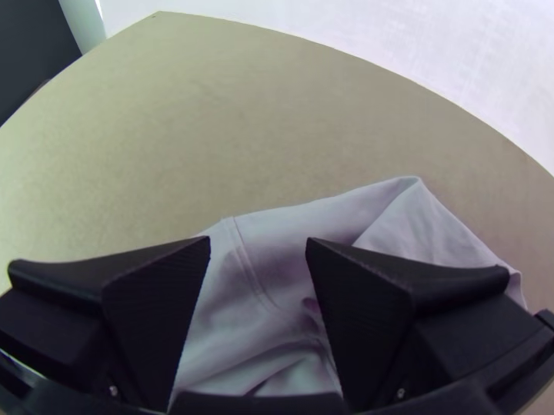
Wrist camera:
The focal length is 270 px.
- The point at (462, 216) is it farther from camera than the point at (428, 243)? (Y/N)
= Y
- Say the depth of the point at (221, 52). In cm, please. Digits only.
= 25.2
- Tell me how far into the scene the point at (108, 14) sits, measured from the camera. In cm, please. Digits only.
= 49.5
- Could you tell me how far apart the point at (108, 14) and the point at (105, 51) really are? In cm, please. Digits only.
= 43.7
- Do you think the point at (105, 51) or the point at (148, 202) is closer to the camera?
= point at (148, 202)
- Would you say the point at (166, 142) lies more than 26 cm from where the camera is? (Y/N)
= N
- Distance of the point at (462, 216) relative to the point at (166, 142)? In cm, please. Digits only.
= 22.8
